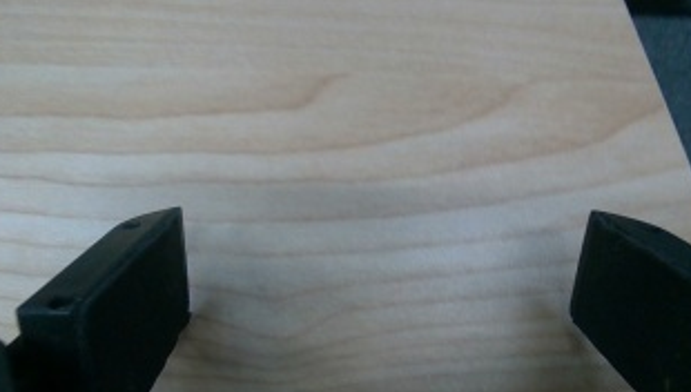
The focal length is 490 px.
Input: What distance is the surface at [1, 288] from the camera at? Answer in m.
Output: 0.103 m.
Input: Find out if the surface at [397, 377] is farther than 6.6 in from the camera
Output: no
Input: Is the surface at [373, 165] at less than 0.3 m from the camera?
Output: yes
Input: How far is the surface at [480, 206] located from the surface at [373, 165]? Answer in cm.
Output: They're about 2.8 cm apart.
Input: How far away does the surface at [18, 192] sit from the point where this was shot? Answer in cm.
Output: The surface at [18, 192] sits about 11.6 cm away.
